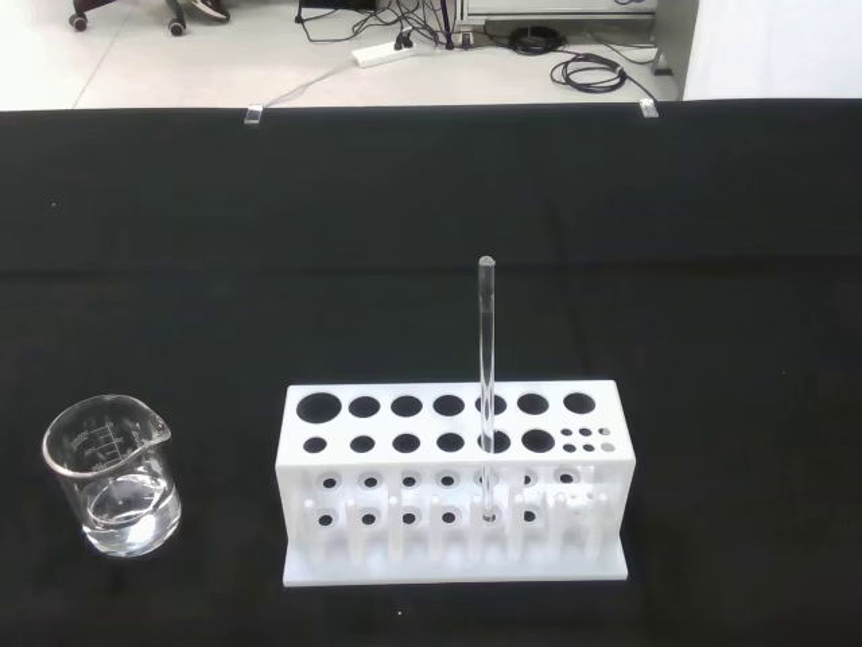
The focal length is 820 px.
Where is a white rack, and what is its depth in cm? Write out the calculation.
Pixel: (453, 488)
Edges: (278, 484), (632, 476)
Size in pixels = √((632 - 278)² + (484 - 476)²) = 354 px
Actual size ≈ 22.8 cm
Depth = focal length · actual size / size in pixels = 820 · 22.8 / 354 = 52.8 cm
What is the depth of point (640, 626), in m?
0.530
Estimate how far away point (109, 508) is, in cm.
54.9
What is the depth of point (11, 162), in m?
0.957
